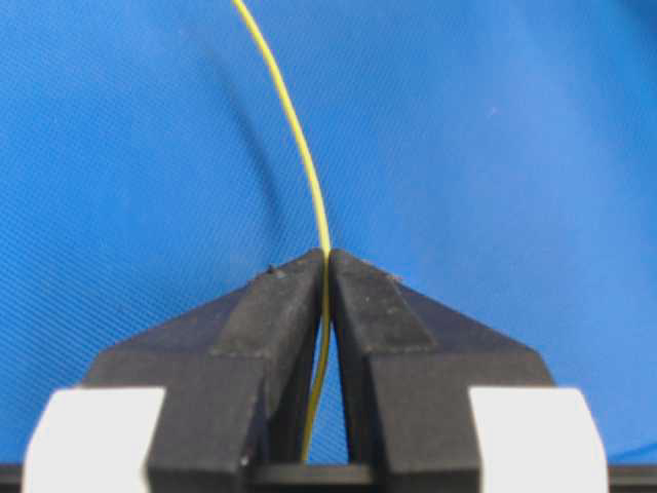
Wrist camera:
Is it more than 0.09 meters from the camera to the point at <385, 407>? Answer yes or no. no
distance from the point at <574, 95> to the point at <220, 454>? It comes to 0.171 meters.
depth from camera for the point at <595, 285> 0.179 meters or so.
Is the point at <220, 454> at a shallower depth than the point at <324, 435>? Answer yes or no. yes
